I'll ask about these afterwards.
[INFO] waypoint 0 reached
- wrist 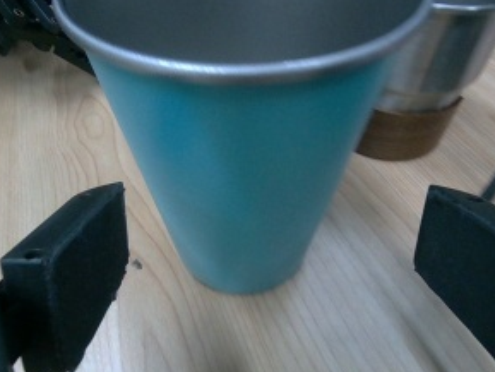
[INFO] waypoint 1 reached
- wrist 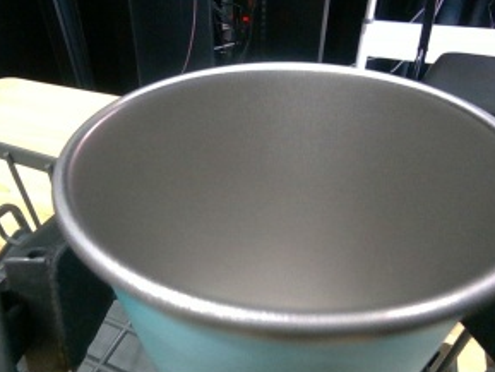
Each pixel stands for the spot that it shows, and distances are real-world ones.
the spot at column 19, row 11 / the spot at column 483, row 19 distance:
187.4 centimetres
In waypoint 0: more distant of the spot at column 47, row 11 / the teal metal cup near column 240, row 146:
The spot at column 47, row 11
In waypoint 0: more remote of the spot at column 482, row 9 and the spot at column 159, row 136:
The spot at column 482, row 9
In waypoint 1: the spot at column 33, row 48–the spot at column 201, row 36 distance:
59.7 centimetres
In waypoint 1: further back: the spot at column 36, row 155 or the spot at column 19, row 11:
The spot at column 19, row 11
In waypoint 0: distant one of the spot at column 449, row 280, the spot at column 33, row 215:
The spot at column 33, row 215
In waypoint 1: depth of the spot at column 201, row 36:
137.9 centimetres
